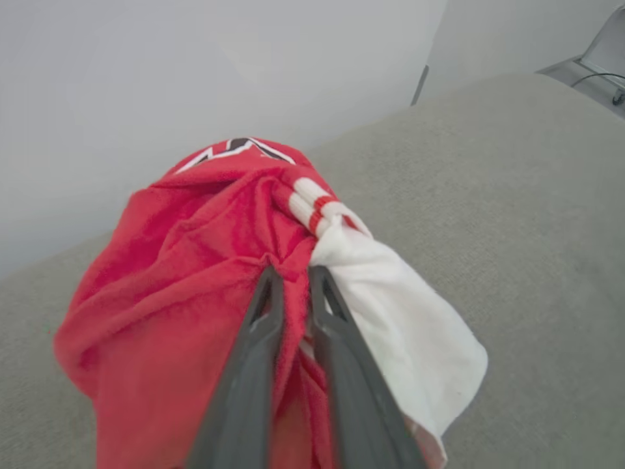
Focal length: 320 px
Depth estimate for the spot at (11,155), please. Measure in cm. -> 31.4
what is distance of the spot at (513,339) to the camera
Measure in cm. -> 25.6
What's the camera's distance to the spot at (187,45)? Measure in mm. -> 339
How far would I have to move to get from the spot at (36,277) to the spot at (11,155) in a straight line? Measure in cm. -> 14.6
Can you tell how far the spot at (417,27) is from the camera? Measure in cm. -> 51.5
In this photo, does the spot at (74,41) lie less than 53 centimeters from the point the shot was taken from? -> Yep.
